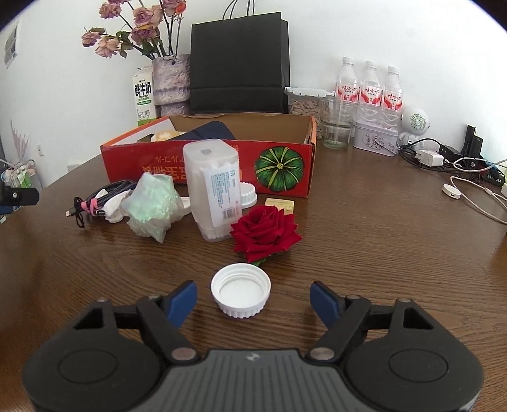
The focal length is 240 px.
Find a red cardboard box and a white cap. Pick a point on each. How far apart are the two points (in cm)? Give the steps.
Red cardboard box: pixel (158, 158), depth ≈ 29.8 cm
White cap: pixel (241, 294), depth ≈ 16.3 cm
Difference across the image ≈ 19.0 cm
Depth difference = 29.8 - 16.3 = 13.5 cm
Straight-line distance = √(difference across the image² + depth difference²) = √(19.0² + 13.5²) = 23.3 cm
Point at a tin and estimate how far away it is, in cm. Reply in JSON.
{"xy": [375, 139], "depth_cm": 46.2}
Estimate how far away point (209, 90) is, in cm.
53.4
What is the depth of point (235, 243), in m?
0.22
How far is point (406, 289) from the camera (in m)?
0.17
